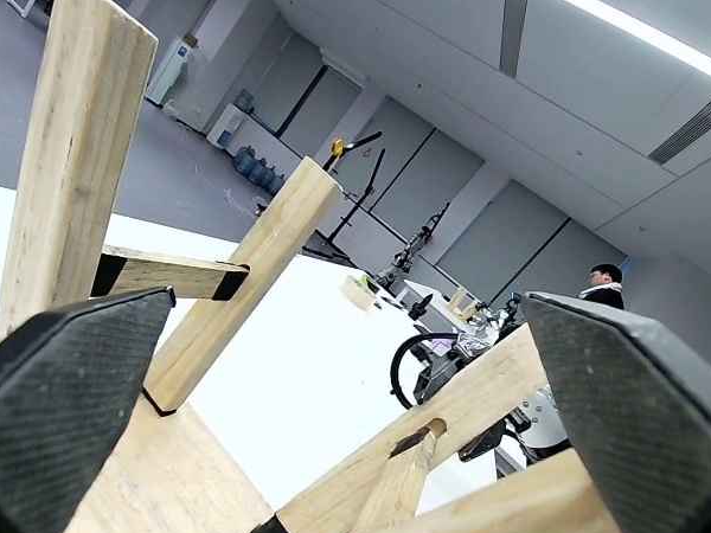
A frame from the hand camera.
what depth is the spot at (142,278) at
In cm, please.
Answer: Approximately 19.5 cm.
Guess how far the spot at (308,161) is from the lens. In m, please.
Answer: It's 0.250 m away.
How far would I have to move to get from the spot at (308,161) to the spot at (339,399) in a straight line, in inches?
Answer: Approximately 15.0 in.
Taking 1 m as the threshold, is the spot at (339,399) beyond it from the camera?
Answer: no
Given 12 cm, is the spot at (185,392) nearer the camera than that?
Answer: no
